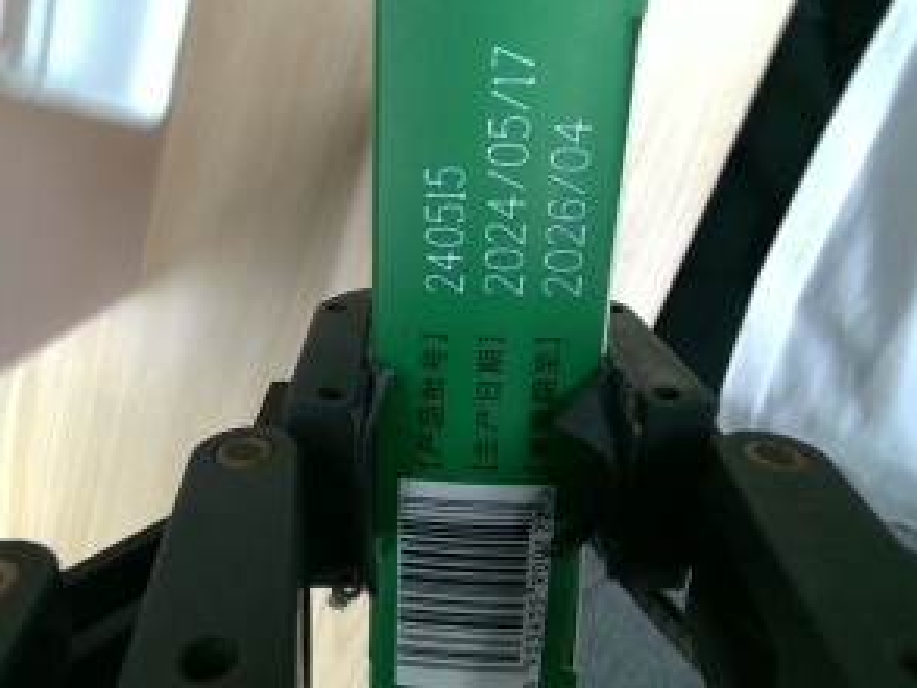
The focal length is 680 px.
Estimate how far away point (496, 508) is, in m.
0.087
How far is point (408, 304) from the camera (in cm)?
8.2
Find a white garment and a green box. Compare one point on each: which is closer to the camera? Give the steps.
White garment: pixel (906, 351), depth: about 27.4 cm
Green box: pixel (508, 23), depth: about 7.3 cm
Compare the depths: 7.3 < 27.4
Closer to the camera: green box
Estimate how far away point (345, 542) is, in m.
0.081
